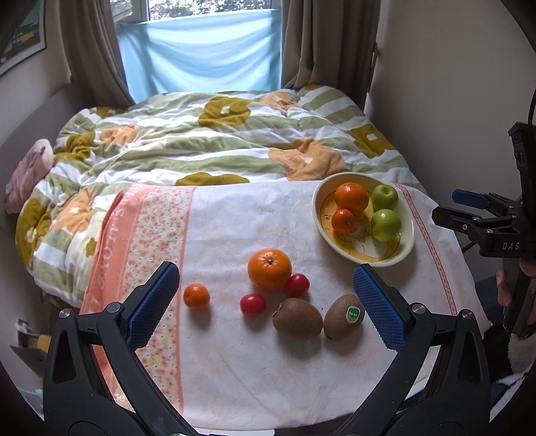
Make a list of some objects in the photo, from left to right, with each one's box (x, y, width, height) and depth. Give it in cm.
- light blue cloth: [117, 9, 164, 94], 110.8 cm
- orange fruit: [183, 283, 27, 28], 23.2 cm
- red cherry tomato: [240, 293, 26, 24], 23.5 cm
- orange fruit: [248, 248, 44, 42], 24.7 cm
- brown kiwi: [272, 298, 51, 42], 21.1 cm
- red cherry tomato: [284, 273, 26, 24], 25.4 cm
- yellow white bowl: [312, 172, 102, 95], 30.9 cm
- brown kiwi: [324, 294, 41, 47], 21.2 cm
- orange fruit: [331, 209, 25, 25], 30.4 cm
- orange fruit: [334, 182, 35, 34], 31.6 cm
- green apple: [371, 209, 30, 33], 28.7 cm
- green apple: [371, 184, 27, 27], 32.4 cm

